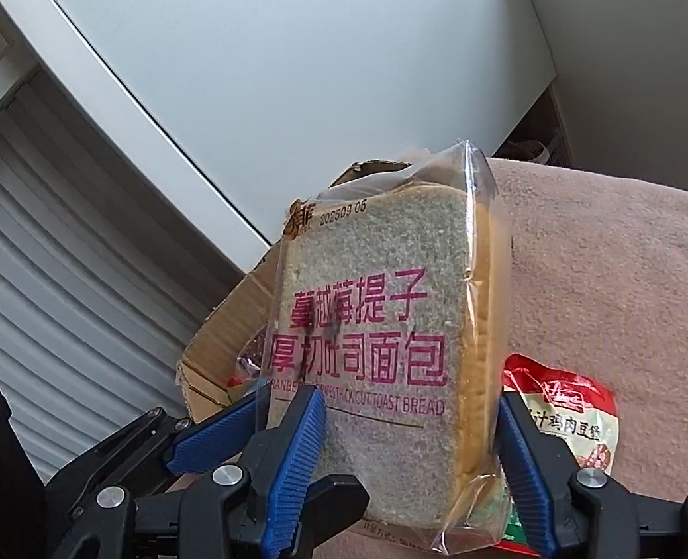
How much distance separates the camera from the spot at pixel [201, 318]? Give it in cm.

53 centimetres

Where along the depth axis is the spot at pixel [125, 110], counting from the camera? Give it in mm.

294 millimetres

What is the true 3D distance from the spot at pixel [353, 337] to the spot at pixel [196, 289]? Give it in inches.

17 inches

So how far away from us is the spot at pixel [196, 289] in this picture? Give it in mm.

515 millimetres

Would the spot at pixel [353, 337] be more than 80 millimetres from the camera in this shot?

Yes

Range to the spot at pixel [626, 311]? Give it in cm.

20 centimetres

